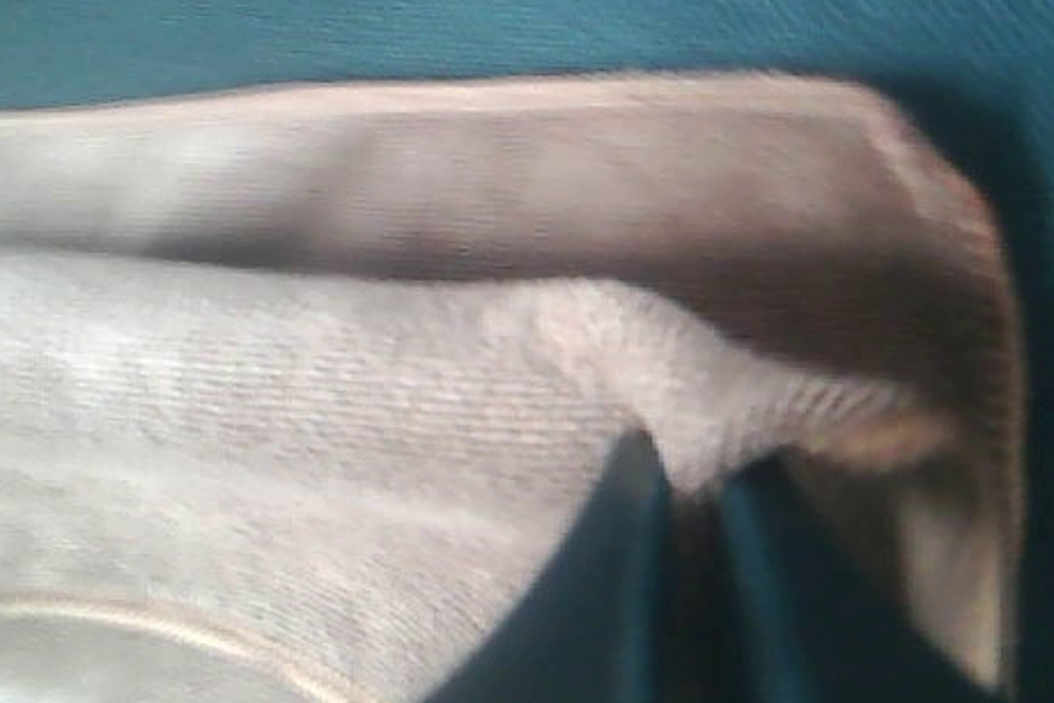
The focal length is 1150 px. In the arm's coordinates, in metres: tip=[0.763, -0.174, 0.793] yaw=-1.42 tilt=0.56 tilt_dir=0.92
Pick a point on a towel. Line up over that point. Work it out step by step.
Towel: pixel (290, 375)
Spot straight below the gripper: (804, 447)
Error right in the picture ≈ -0.085 m
Error up in the picture ≈ 0.008 m
Picture right, in the arm's axes = (cos(yaw), sin(yaw)) = (cos(-1.42), sin(-1.42)) = (0.150, -0.989)
Picture up, in the arm's axes = (-sin(yaw), cos(yaw)) = (0.989, 0.150)
Move = error right × picture right + error up × picture up = -0.085 × (0.150, -0.989) + 0.008 × (0.989, 0.150) = (-0.005, 0.085) m
Goal = tip + move = (0.763, -0.174) + (-0.005, 0.085) = (0.758, -0.089) m
Length of the move = √((-0.005)² + 0.085²) = 0.085 m
Lined up to begin with (within 0.02 m)? 0.085 ≥ 0.02, so no
